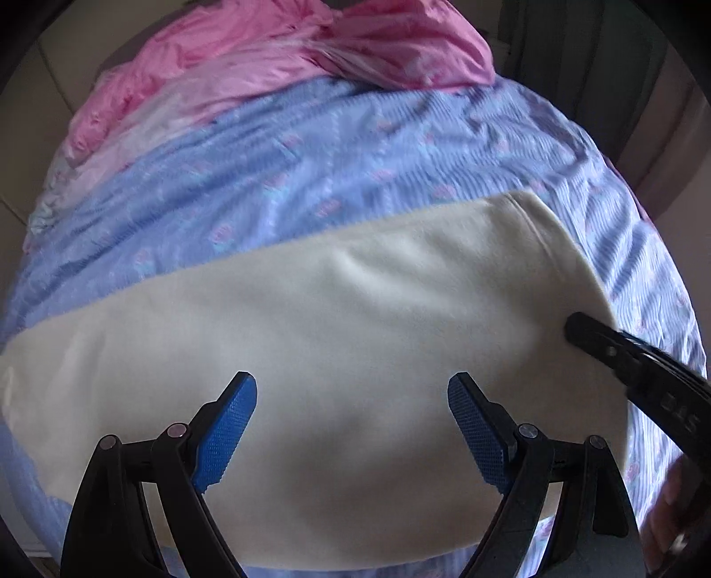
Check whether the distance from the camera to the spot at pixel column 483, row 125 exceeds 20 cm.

yes

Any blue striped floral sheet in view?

yes

